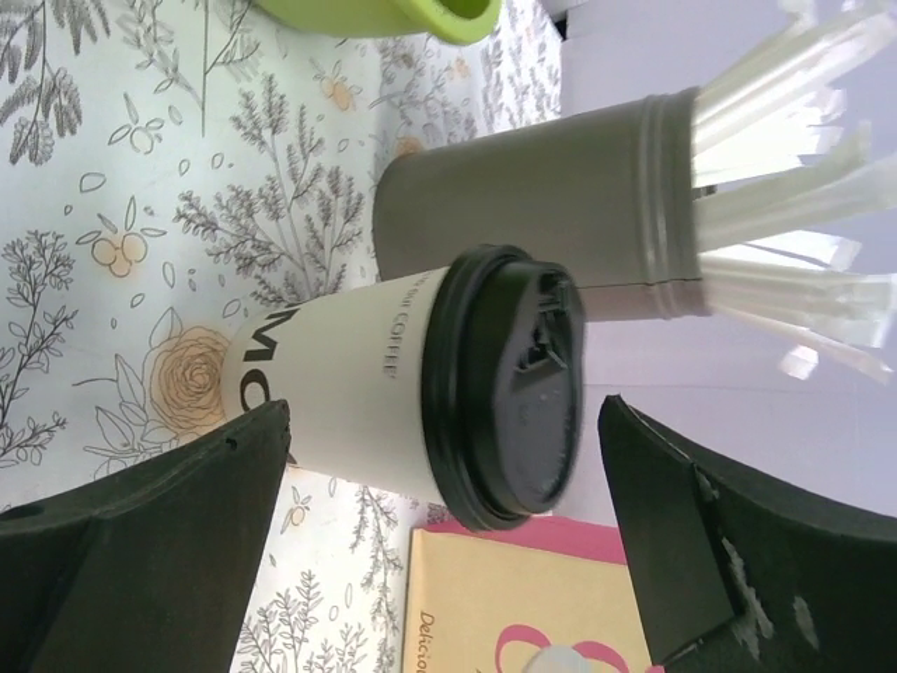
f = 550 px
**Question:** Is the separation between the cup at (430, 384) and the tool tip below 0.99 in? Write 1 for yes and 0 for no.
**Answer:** 1

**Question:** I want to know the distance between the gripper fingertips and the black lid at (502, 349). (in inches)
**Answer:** 1.0

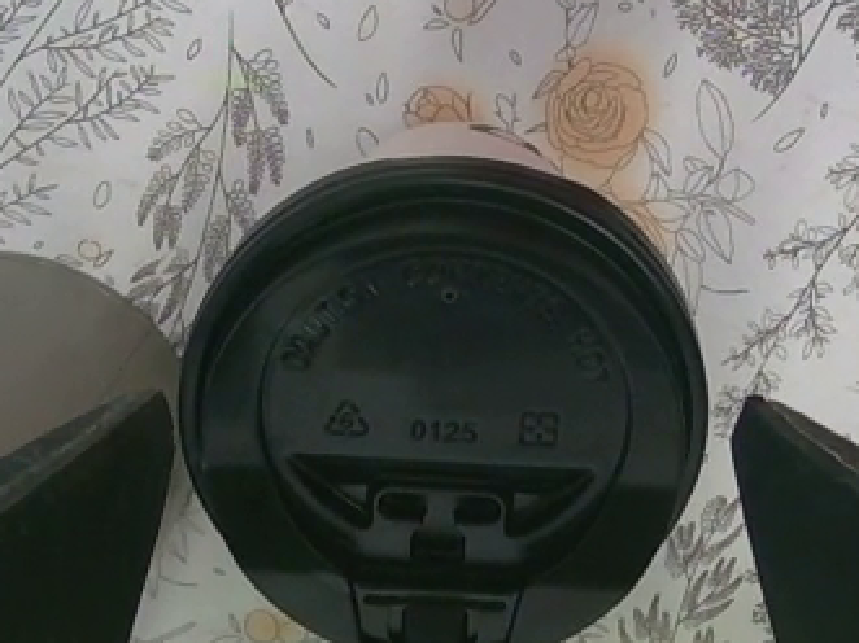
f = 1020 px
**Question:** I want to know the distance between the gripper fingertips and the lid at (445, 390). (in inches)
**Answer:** 0.5

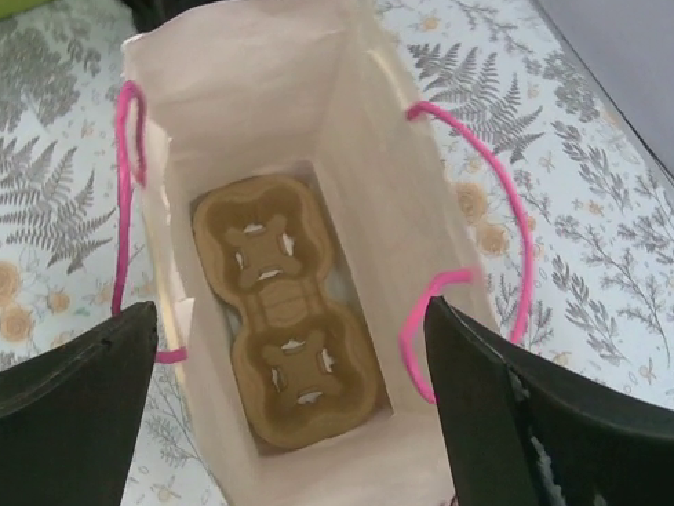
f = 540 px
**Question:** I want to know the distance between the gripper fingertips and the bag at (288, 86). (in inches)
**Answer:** 7.7

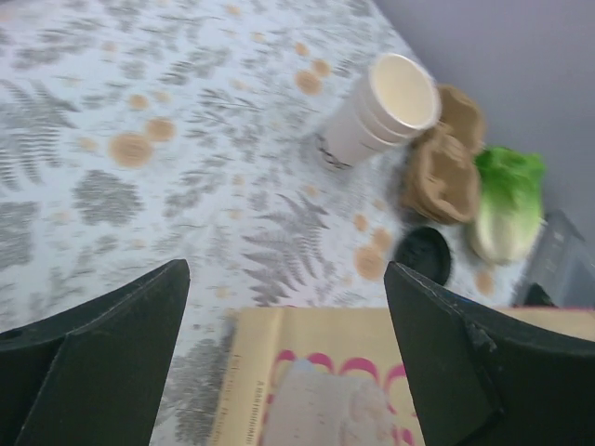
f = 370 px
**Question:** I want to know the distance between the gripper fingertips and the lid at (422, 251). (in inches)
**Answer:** 15.9

